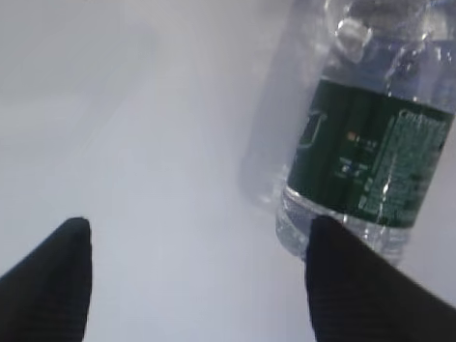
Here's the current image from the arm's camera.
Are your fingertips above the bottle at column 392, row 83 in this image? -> No
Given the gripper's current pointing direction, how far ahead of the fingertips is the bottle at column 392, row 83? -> 3.4 inches
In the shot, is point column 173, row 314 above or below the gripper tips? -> Below
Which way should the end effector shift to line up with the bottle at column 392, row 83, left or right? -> Right
